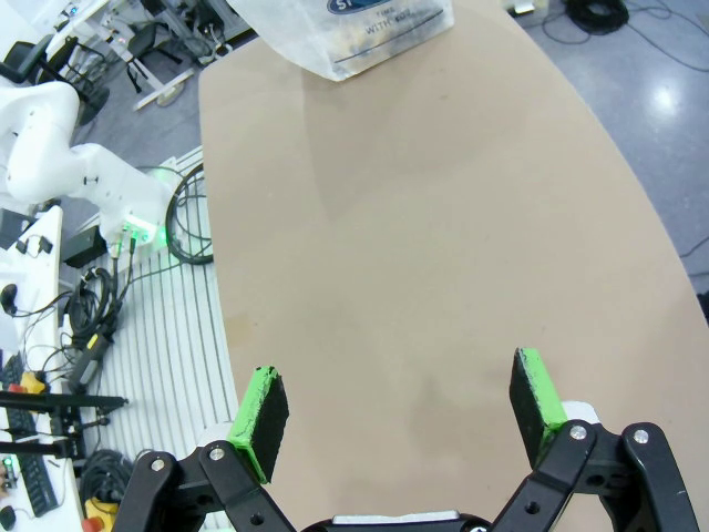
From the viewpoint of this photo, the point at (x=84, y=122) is 1.41 m away.
